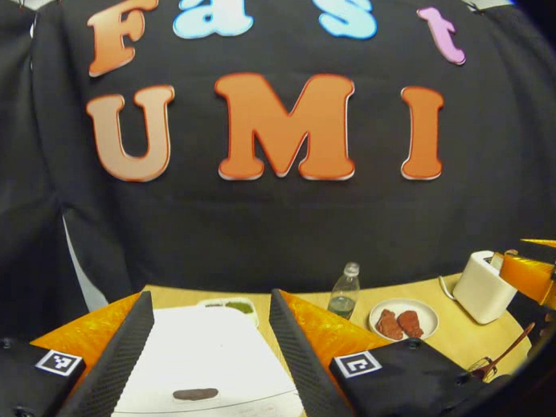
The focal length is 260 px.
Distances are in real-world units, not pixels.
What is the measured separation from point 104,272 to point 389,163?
1.175 meters

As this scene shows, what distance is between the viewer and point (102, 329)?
0.280 feet

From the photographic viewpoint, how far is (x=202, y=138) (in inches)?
25.98

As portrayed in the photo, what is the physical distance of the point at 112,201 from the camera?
30.80 inches

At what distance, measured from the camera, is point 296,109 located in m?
0.615

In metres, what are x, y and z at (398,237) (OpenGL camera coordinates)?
(0.370, -0.100, -0.711)

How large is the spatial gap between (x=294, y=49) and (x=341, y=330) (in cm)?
70.1

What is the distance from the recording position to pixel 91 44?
0.543 metres

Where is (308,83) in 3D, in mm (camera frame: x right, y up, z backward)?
(97, 358, -590)

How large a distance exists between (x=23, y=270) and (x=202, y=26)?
3.515 feet

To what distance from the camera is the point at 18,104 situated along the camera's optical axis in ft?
1.572

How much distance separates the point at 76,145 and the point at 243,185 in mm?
667

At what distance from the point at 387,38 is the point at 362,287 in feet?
2.802

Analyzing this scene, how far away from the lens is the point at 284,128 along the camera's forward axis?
63.5cm

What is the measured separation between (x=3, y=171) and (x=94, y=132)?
367 millimetres

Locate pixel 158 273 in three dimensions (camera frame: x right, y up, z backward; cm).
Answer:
(-42.4, -28.2, -84.4)

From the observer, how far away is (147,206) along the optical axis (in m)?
0.748

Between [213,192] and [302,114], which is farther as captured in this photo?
[213,192]

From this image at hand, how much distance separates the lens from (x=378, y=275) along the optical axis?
76.5 centimetres

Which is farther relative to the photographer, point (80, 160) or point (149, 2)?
point (80, 160)

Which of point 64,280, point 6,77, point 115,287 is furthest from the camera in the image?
point 115,287

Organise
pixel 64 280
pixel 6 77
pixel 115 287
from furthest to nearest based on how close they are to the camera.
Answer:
1. pixel 115 287
2. pixel 64 280
3. pixel 6 77
